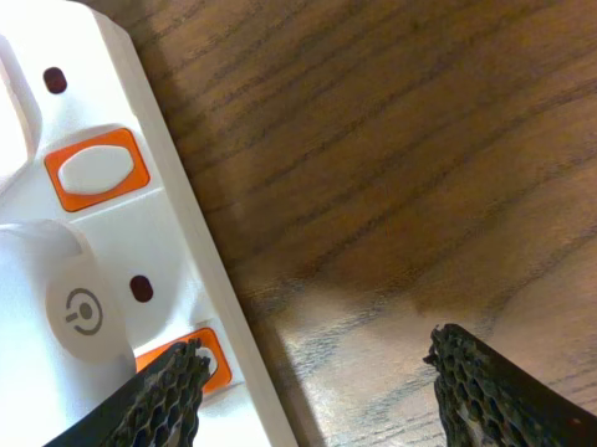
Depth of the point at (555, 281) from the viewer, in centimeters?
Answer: 10.5 cm
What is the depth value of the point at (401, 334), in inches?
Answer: 4.4 in
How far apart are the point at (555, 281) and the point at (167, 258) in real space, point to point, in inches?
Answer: 3.9 in
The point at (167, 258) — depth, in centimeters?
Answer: 9.9 cm
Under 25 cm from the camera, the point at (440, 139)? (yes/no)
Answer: yes
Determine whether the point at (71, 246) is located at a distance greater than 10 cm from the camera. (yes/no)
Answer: no
